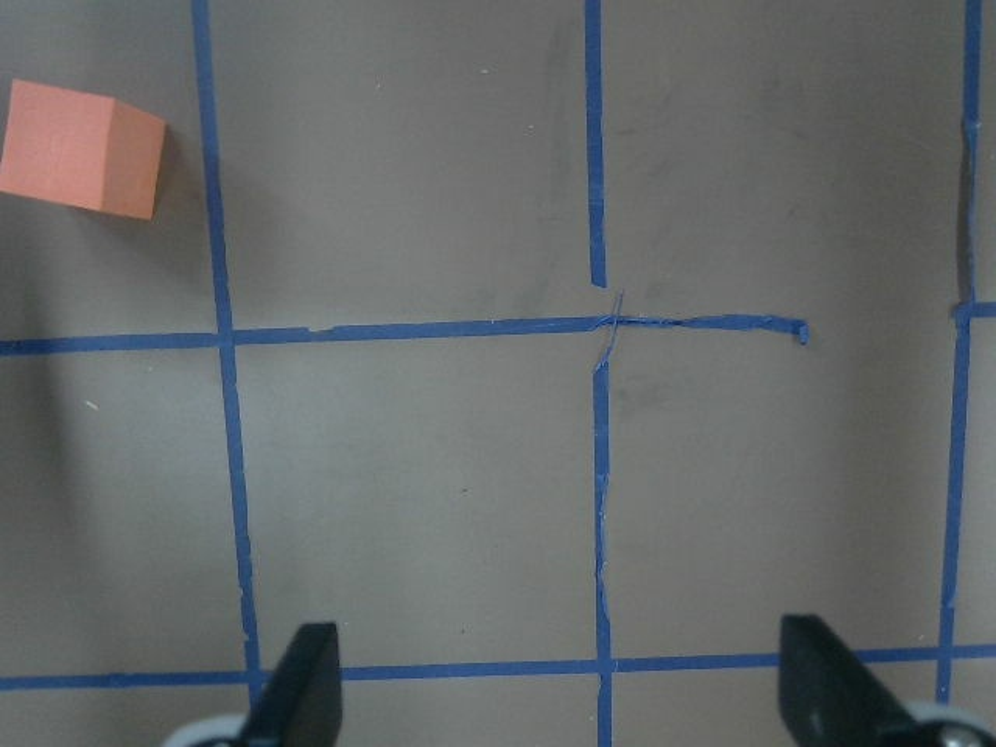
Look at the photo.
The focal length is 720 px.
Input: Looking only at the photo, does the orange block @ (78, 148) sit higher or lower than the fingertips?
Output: higher
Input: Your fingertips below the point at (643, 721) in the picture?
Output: no
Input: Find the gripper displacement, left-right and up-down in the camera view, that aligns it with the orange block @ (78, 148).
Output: left: 24.8 cm, then up: 15.8 cm
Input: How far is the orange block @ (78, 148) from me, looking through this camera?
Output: 39.7 cm
